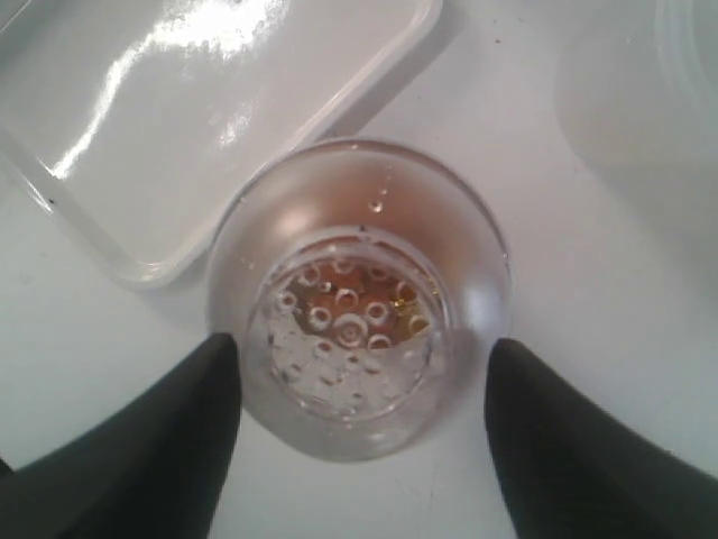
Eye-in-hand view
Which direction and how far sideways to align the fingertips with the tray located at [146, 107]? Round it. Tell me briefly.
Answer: Maybe 5 inches left.
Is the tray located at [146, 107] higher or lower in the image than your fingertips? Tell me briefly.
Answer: In the image, the tray located at [146, 107] appears higher than the fingertips.
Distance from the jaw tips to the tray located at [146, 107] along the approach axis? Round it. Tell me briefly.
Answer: Around 8 inches forward.
